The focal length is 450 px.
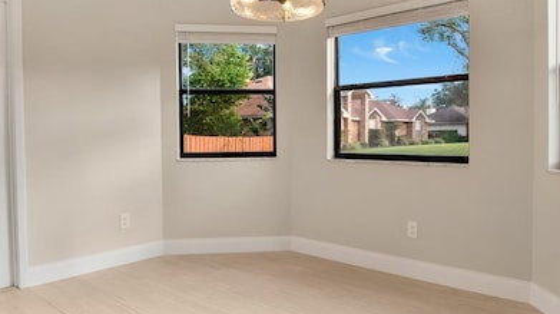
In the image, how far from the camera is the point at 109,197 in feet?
13.0

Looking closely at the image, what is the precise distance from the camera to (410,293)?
3.23 m

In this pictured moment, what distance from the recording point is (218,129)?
14.4 feet

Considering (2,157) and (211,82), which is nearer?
(2,157)

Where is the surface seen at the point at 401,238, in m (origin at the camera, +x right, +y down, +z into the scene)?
(0.98, 0.65, 3.63)

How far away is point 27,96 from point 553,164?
12.1ft

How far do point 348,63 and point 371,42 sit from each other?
279mm

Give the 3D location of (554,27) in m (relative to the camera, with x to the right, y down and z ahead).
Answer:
(1.71, -0.80, 2.71)

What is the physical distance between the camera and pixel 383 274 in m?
3.67

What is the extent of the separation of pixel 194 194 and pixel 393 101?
2.02 m

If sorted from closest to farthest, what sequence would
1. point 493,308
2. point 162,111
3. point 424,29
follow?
point 493,308 → point 424,29 → point 162,111

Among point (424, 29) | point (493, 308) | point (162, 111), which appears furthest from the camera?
point (162, 111)

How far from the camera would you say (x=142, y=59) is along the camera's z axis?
4.13 m

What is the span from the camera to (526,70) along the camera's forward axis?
2918 mm

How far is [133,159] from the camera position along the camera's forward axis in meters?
4.12

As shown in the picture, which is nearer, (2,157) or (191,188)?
(2,157)

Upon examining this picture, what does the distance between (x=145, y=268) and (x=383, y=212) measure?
205 cm

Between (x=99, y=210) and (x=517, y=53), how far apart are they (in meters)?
3.45

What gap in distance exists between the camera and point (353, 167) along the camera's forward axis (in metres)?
3.93

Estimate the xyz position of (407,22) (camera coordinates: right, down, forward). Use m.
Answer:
(1.00, -1.06, 3.48)

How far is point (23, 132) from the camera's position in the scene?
3.43 metres

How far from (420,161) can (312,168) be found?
1.04 metres

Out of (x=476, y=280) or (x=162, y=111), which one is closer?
(x=476, y=280)
